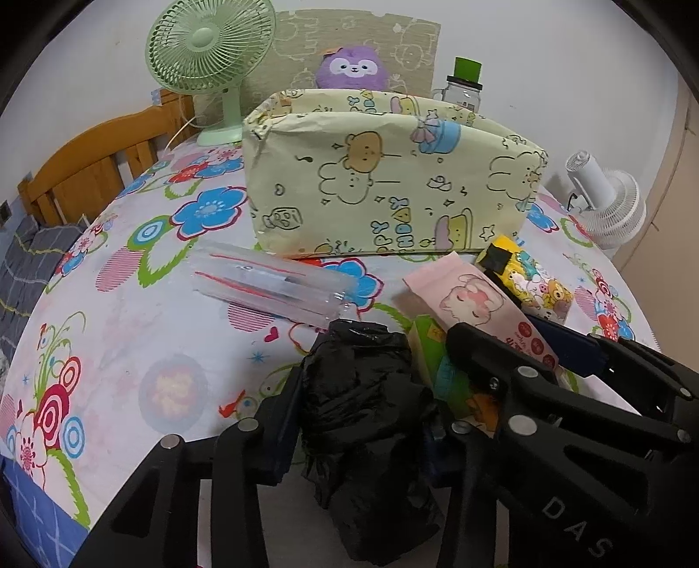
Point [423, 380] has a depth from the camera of 4 inches.
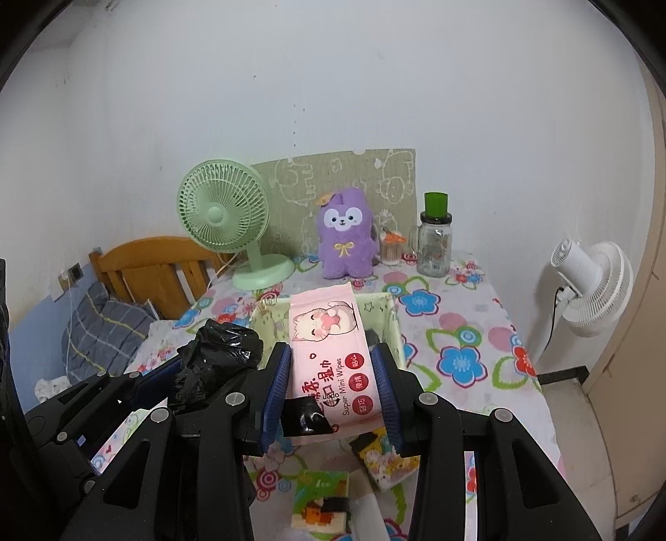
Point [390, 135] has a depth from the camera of 21 inches.
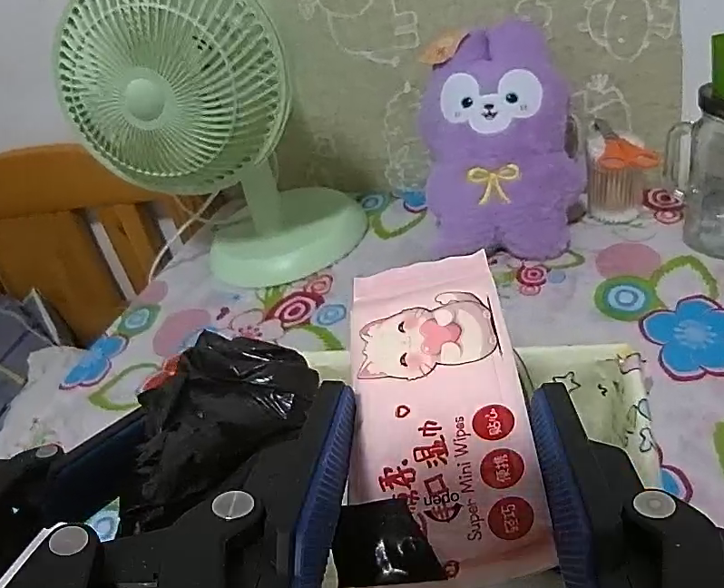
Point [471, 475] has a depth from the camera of 4 inches.
